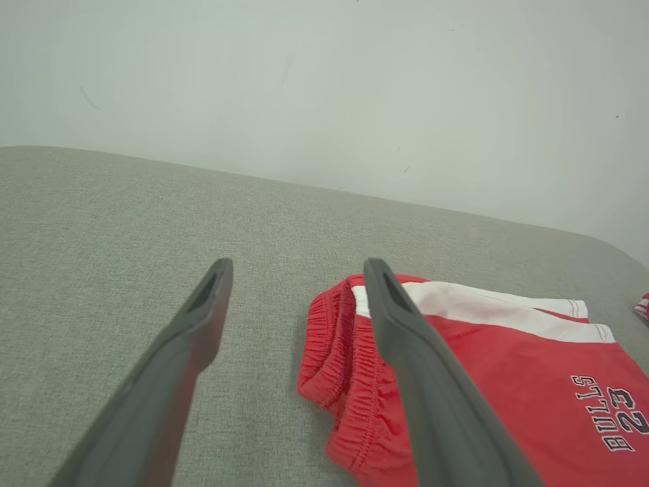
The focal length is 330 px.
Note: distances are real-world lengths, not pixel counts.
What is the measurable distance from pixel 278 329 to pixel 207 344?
0.154 m

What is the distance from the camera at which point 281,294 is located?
26.0 centimetres

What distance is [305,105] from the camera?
54.3 cm

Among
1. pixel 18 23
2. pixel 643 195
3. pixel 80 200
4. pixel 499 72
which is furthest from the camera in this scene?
pixel 643 195

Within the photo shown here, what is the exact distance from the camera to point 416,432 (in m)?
0.070

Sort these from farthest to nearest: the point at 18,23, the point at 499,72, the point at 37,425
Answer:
the point at 499,72, the point at 18,23, the point at 37,425

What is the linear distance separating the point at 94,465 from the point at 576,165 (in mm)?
874

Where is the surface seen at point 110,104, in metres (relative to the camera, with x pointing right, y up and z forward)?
(-0.344, 0.224, 0.486)

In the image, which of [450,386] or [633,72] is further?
[633,72]

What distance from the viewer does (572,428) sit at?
0.232 meters

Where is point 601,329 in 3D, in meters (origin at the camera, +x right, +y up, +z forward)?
(0.265, -0.082, 0.333)

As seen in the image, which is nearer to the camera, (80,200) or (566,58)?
(80,200)

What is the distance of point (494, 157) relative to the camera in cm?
66.0

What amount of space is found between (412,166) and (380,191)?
7.4 cm

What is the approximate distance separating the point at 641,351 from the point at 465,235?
20.7 centimetres

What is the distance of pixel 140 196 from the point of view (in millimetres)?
318

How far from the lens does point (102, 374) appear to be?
0.179 meters

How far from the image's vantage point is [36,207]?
0.878ft

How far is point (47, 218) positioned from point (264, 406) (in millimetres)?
246

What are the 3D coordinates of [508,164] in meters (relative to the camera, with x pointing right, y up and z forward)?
(0.360, 0.156, 0.674)

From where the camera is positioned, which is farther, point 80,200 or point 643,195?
point 643,195

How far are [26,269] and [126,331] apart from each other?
0.097 m

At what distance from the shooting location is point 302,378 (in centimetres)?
19.7
